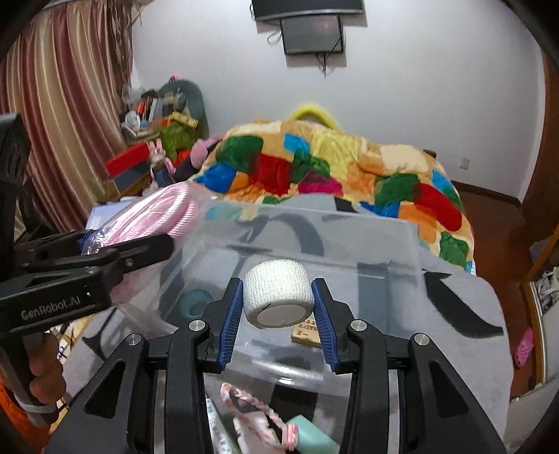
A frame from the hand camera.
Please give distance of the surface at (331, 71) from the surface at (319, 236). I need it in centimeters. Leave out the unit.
147.9
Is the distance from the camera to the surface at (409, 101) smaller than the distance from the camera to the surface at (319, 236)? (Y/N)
N.
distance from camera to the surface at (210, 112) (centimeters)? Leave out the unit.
158.4
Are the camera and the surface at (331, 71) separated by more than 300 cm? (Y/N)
N.
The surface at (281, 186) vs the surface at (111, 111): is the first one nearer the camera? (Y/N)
Y.
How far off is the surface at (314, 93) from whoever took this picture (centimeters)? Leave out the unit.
129.9
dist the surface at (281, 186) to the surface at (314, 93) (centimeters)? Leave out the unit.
109.8
